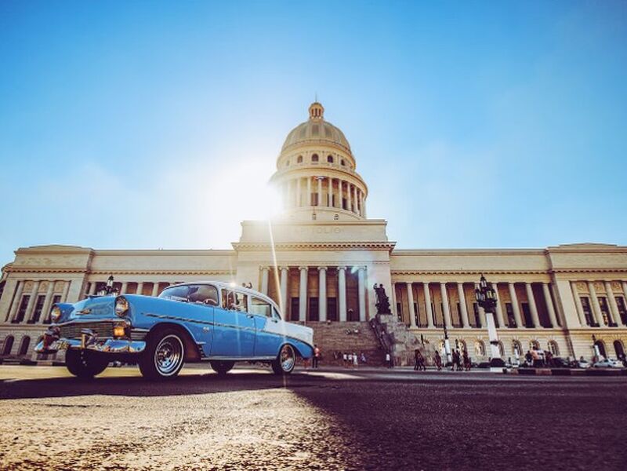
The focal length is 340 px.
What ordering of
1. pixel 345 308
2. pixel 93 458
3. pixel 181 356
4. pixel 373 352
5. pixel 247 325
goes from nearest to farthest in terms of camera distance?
1. pixel 93 458
2. pixel 181 356
3. pixel 247 325
4. pixel 373 352
5. pixel 345 308

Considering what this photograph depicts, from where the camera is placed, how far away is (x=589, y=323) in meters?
40.8

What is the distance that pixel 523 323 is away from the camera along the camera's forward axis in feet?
138

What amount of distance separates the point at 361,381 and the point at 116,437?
212 inches

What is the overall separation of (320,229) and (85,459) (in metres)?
40.8

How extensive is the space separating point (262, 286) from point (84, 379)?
35112mm

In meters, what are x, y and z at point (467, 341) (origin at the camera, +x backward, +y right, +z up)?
(-39.78, 17.76, -12.16)

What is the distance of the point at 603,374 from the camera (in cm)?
1193

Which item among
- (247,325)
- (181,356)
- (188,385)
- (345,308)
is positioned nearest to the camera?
(188,385)

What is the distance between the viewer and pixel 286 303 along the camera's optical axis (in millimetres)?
39219

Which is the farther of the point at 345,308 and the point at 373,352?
the point at 345,308

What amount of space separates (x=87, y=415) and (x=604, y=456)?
264cm

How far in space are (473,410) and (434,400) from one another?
2.13 feet

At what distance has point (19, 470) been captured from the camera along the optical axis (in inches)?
40.6

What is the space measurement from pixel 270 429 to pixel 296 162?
2226 inches

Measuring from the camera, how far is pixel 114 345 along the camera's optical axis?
4.59 meters

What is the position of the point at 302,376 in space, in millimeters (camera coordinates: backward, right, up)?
(-7777, -256, -3172)

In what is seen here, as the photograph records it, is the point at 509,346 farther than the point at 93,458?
Yes

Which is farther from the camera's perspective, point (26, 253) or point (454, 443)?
point (26, 253)

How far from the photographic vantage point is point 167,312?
5.17 m

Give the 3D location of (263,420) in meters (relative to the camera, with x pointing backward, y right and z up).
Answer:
(-2.12, -0.31, -1.13)

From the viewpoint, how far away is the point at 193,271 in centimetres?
4394

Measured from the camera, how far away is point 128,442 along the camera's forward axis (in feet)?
4.78
